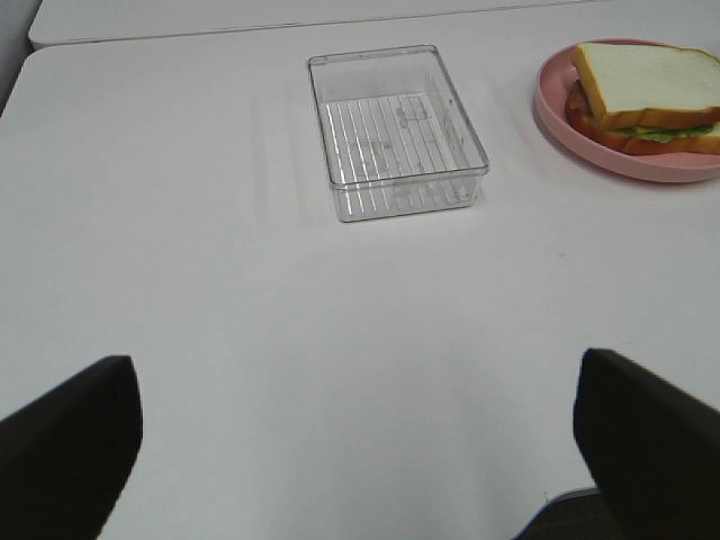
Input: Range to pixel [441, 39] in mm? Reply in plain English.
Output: Around 669 millimetres.
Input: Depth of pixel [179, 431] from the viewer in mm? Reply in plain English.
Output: Maybe 361 millimetres.
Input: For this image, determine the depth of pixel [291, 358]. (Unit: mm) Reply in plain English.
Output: Roughly 394 millimetres from the viewpoint.
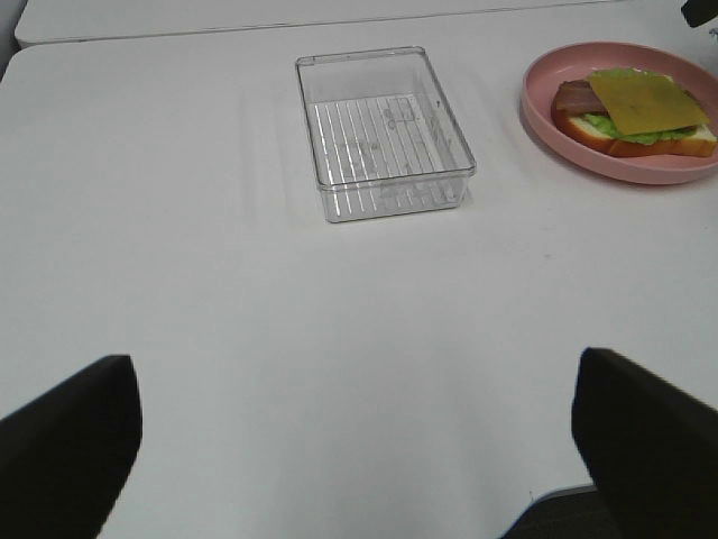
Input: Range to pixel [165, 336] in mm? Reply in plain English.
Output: Around 405 millimetres.
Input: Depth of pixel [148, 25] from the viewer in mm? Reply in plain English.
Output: Maybe 688 millimetres.
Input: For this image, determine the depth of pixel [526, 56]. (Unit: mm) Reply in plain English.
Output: Roughly 651 millimetres from the viewpoint.
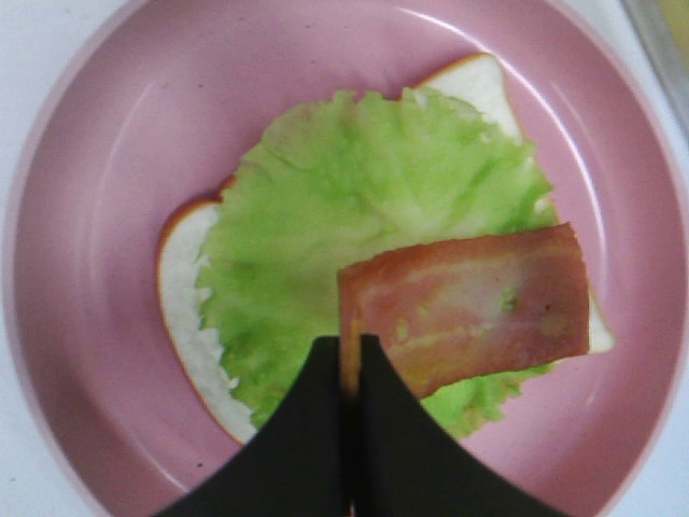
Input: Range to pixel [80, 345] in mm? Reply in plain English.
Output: Around 160 millimetres.
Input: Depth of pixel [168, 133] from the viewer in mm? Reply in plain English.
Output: Maybe 171 millimetres.
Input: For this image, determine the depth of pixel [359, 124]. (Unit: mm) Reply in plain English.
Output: Roughly 158 millimetres from the viewpoint.
